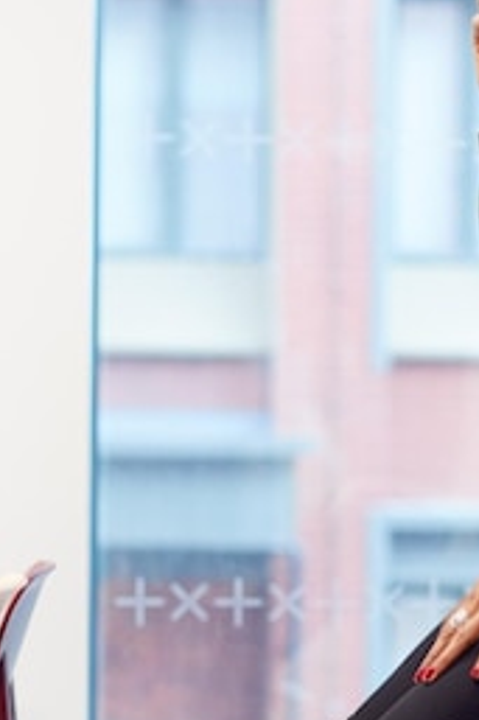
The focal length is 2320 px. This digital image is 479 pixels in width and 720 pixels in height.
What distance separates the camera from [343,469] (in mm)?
3643

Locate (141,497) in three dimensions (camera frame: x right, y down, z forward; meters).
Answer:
(-0.15, 0.21, 3.63)

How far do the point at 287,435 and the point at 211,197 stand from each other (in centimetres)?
39

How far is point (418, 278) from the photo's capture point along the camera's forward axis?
369 cm

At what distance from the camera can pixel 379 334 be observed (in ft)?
12.0

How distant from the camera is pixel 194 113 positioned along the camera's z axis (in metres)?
3.67

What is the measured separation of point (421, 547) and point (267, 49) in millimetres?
815

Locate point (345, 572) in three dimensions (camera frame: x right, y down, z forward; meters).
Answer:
(0.17, 0.33, 3.64)

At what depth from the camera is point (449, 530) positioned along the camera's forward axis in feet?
12.0

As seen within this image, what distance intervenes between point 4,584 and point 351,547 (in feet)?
5.41

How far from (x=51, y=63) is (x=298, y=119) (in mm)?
453

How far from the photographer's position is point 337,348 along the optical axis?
3.66 meters

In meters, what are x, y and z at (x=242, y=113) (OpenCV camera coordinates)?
(0.01, -0.38, 3.67)

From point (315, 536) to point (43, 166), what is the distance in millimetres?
719

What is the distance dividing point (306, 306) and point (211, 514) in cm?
36

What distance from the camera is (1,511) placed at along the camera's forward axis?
338 cm

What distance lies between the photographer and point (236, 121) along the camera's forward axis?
3.67 metres

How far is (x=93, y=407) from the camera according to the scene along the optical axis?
134 inches
